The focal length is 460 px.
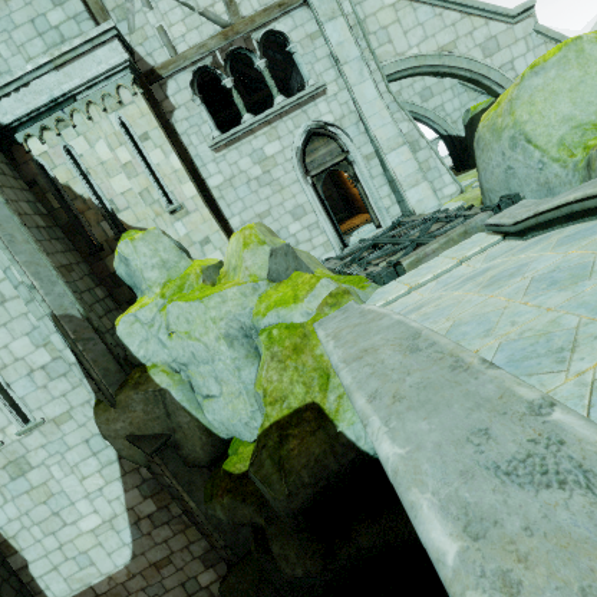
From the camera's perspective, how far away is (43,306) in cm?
834

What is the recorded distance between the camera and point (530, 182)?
25.8ft

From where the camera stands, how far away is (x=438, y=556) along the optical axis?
1.34 m

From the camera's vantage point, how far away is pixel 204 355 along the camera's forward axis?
791cm

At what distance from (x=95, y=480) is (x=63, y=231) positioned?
599 cm

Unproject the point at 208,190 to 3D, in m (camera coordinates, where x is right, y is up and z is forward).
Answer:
(-2.36, 2.85, 12.68)

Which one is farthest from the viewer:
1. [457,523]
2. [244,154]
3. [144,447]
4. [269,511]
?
[244,154]

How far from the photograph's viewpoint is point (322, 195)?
1314 centimetres

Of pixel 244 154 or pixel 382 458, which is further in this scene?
pixel 244 154

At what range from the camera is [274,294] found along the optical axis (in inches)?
300

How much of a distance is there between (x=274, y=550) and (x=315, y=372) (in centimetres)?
288

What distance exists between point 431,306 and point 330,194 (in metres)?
21.9

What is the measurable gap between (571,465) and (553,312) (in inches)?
81.4

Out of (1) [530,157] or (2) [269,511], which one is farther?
(1) [530,157]

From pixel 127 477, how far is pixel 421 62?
12.4m

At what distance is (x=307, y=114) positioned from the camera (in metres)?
12.6

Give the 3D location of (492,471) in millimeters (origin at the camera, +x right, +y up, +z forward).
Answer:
(684, -608, 1535)

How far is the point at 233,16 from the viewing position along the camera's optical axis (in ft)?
39.6

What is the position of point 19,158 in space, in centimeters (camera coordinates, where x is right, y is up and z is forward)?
(-645, 320, 1132)

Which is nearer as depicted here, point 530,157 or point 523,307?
point 523,307

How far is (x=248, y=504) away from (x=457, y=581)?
6334mm

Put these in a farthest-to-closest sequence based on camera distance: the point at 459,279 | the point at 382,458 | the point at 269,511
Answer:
the point at 269,511 > the point at 459,279 > the point at 382,458

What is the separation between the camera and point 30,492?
30.3 ft
